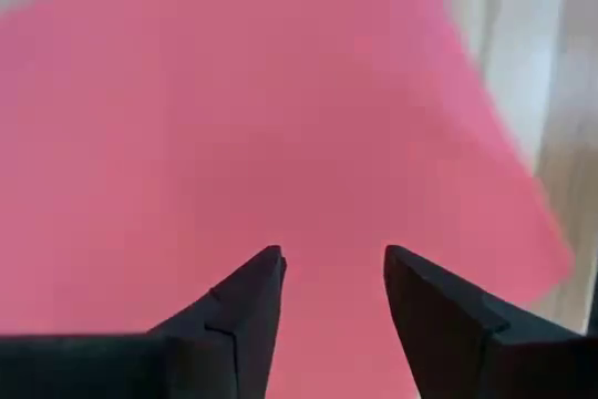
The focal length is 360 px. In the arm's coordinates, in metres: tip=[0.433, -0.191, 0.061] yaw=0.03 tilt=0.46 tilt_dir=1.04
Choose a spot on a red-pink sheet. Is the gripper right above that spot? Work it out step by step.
Red-pink sheet: at (182, 133)
Spot straight below the gripper: (295, 249)
Gap right in the image ≈ -0.049 m
Gap up in the image ≈ 0.049 m
Image right, in the arm's axes = (cos(yaw), sin(yaw)) = (cos(0.03), sin(0.03)) = (1.000, 0.030)
Image up, in the arm's axes = (-sin(yaw), cos(yaw)) = (-0.030, 1.000)
Move = gap right * image right + gap up * image up = -0.049 * (1.000, 0.030) + 0.049 * (-0.030, 1.000) = (-0.050, 0.048) m
Target = tip + move = (0.433, -0.191) + (-0.050, 0.048) = (0.383, -0.143) m
Distance to move = sqrt((-0.050)^2 + 0.048^2) = 0.069 m
Lined up (within 0.02 m)? 0.069 >= 0.02, so no
